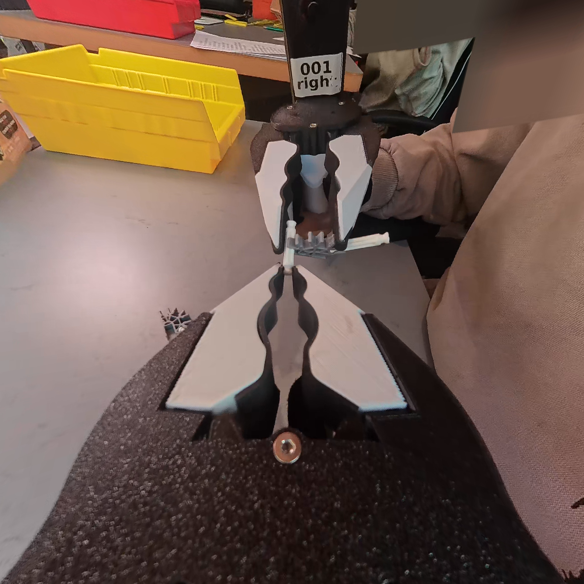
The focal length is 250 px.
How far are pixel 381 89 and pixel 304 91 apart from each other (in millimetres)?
869

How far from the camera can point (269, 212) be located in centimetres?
15.1

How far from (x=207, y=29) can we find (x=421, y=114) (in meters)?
0.645

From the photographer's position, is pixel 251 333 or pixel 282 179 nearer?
pixel 251 333

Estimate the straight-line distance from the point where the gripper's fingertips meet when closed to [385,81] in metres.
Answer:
1.037

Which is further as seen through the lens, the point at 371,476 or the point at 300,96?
the point at 300,96

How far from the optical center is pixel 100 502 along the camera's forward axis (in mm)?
47

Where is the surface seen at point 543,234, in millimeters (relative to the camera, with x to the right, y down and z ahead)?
(179, -41, 175)

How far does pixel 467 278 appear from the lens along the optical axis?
0.222 metres

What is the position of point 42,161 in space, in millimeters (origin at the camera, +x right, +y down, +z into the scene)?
(-380, -199, 372)

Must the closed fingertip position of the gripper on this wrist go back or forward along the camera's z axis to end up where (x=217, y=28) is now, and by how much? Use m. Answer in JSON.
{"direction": "forward", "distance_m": 0.582}

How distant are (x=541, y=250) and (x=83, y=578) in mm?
259

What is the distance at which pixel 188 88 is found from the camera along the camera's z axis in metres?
0.466

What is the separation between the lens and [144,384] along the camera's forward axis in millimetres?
69

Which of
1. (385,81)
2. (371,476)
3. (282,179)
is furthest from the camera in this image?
(385,81)

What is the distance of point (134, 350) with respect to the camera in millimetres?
204

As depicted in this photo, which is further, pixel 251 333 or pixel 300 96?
pixel 300 96

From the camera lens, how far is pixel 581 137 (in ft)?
0.555

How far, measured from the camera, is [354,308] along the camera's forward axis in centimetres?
10.0

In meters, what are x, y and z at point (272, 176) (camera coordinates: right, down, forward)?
(-0.013, -0.078, 0.165)

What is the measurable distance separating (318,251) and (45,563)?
140mm

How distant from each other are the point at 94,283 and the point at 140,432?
0.247 meters

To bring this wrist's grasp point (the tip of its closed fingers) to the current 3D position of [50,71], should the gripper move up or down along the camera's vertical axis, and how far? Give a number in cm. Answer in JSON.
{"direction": "up", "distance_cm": 33.1}

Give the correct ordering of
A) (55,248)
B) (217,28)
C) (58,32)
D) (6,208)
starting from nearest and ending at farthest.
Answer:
(55,248) → (6,208) → (58,32) → (217,28)

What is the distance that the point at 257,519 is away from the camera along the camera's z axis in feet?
0.139

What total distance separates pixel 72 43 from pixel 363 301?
0.759 metres

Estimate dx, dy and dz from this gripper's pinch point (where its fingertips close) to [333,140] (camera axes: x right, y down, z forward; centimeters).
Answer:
(3.0, -9.7, 2.7)
